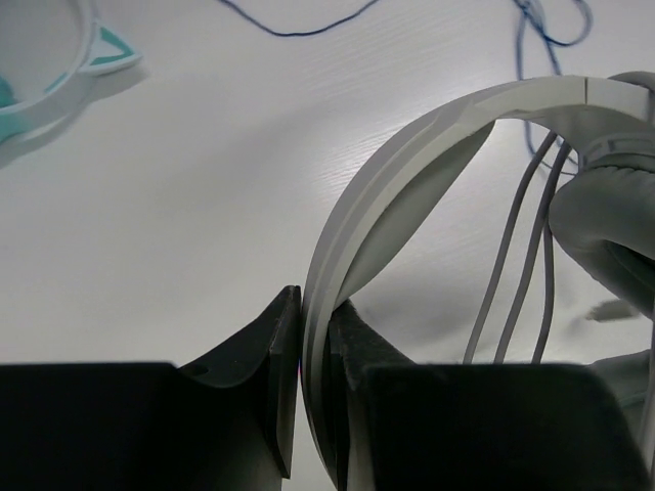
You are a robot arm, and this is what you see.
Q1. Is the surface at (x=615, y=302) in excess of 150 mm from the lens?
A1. Yes

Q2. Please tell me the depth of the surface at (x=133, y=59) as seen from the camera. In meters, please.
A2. About 0.332 m

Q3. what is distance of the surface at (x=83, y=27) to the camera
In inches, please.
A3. About 12.9 in

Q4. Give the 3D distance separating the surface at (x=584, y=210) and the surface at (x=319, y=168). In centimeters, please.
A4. About 23.4 cm

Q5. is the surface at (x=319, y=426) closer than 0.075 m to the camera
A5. No

